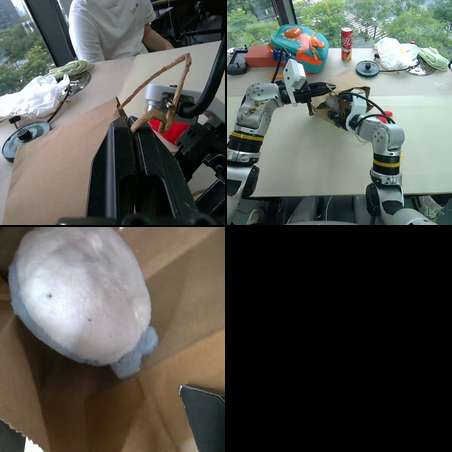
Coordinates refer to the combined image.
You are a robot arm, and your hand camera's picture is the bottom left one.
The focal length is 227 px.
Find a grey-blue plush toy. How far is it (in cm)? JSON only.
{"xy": [80, 291], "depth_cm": 9.2}
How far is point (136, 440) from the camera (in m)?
0.10
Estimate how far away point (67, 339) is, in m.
0.10
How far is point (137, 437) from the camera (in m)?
0.10
